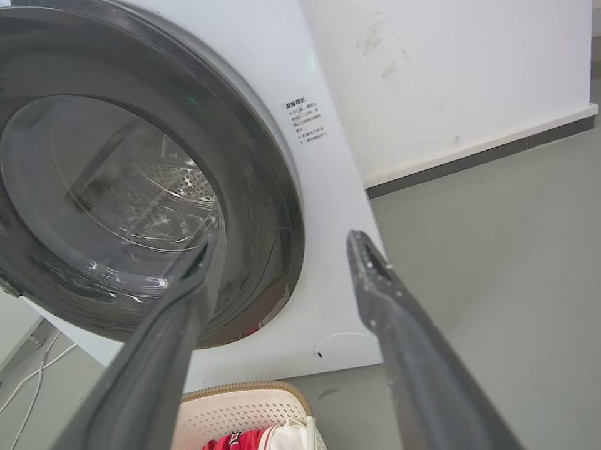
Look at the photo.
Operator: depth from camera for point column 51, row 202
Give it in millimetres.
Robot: 423 mm.
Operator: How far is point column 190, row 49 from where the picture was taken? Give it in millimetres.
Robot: Estimated at 241 mm.
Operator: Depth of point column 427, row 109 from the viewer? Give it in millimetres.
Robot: 889 mm or so.
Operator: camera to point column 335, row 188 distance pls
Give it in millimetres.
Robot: 362 mm or so.
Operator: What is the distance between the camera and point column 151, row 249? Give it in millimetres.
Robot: 499 mm.
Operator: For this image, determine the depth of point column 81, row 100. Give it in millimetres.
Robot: Its depth is about 325 mm.
